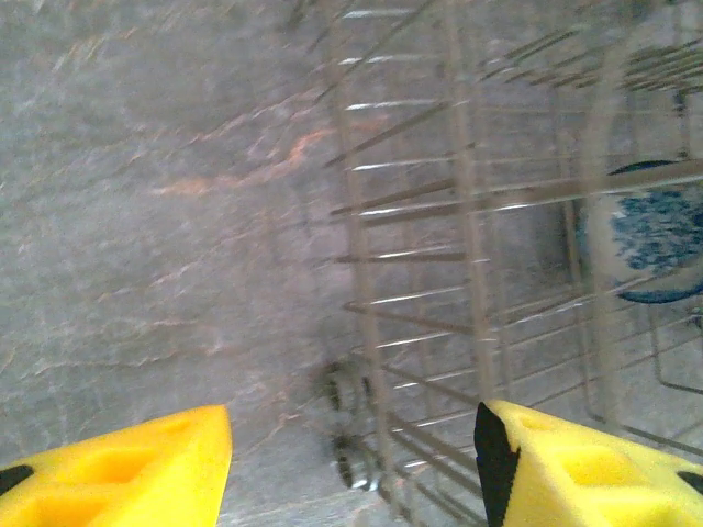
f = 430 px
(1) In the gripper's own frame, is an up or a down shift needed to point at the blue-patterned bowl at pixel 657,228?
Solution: down
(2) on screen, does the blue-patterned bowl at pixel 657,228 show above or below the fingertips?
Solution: above
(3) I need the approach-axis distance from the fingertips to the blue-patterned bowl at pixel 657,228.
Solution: 29.5 centimetres
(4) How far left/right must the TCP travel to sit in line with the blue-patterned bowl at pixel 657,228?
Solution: 27.4 centimetres right
